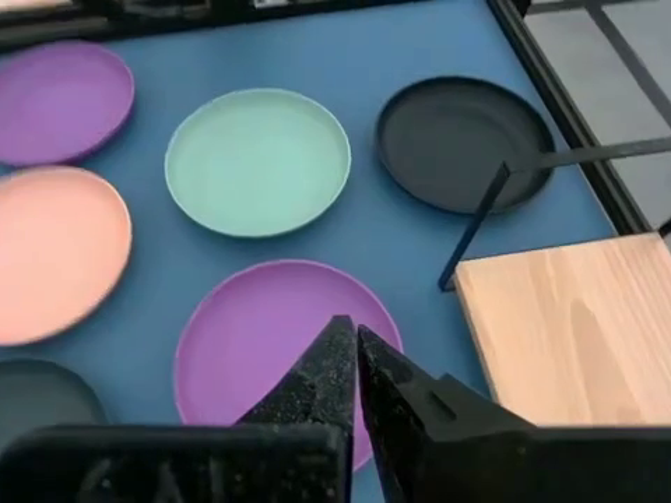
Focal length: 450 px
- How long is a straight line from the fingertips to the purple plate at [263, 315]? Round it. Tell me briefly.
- Looks like 32cm.
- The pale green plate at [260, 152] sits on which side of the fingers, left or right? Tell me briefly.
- I'm going with left.
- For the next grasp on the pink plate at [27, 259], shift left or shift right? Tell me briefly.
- The answer is left.
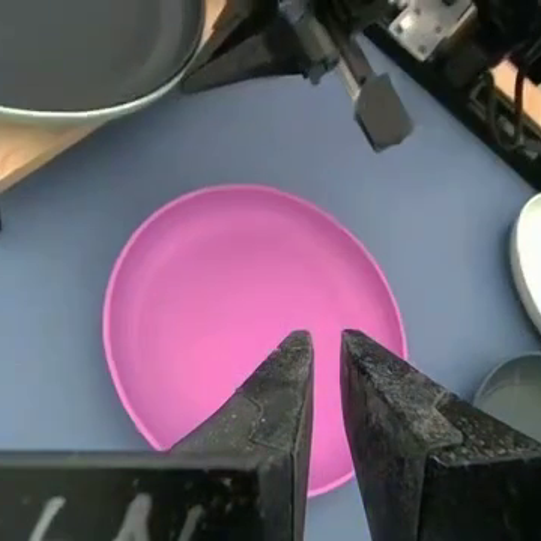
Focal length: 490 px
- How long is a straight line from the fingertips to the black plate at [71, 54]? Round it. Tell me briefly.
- Looks like 24cm.
